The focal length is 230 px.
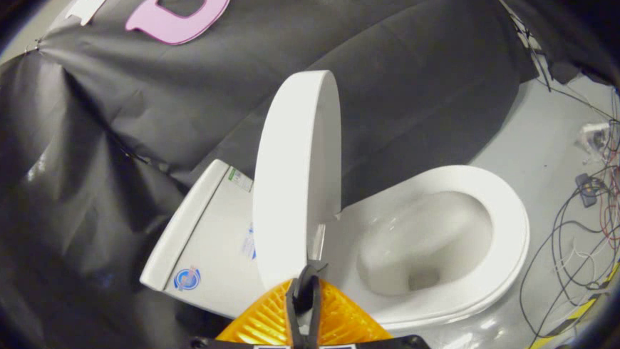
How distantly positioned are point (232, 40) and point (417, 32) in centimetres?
46.7

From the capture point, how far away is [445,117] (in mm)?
562

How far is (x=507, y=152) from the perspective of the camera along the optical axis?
483 mm

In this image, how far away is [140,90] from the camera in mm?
486

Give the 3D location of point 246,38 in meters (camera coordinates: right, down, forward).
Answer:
(-0.150, -0.380, 0.459)

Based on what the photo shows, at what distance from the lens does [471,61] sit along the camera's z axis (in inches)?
18.87

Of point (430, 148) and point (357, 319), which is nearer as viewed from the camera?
point (357, 319)

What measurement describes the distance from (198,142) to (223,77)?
8.25 inches

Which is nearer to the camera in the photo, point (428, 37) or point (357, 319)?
point (357, 319)

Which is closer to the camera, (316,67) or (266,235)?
(266,235)

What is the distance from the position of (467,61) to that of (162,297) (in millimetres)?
972

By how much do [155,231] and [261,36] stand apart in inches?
21.56

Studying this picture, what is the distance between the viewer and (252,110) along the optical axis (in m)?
0.556

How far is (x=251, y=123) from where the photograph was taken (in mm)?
573

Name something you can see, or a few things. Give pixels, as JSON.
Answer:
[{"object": "tank", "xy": [207, 246]}, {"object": "toilet lid", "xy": [295, 175]}, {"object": "pale floor", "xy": [538, 139]}, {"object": "black cloth wall", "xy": [81, 160]}, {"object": "open bowl", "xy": [417, 246]}, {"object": "seat", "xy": [510, 225]}]

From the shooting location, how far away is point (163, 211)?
428 mm

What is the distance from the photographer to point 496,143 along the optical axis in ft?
1.762

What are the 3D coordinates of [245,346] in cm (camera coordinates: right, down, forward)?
(-2.3, 6.9, 5.9)
